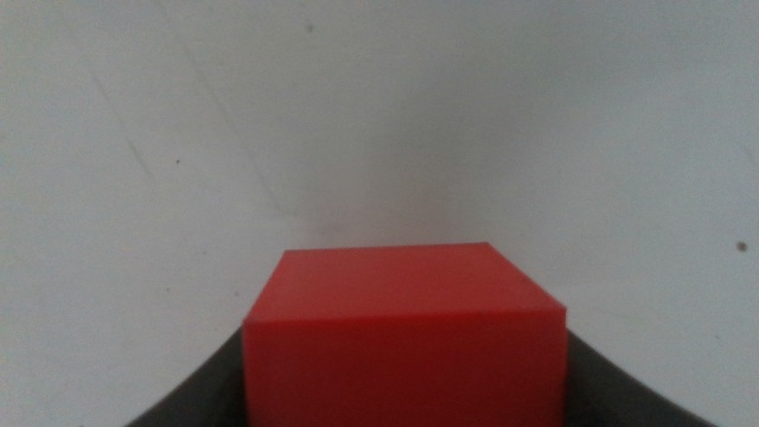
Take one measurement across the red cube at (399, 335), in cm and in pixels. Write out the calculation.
Real size ≈ 5.8 cm
Edge pixels: (243, 335), (566, 335)
Apparent size = 566 - 243 = 323 px
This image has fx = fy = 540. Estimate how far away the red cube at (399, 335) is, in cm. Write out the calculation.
Distance = focal length × real size / apparent size = 540 × 5.8 / 323 = 9.7 cm
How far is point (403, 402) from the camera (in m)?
0.10
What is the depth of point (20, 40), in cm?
13.7
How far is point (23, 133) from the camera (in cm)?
14.1
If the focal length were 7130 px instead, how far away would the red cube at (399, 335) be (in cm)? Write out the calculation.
Distance = focal length × real size / apparent size = 7130 × 5.8 / 323 = 128.0 cm
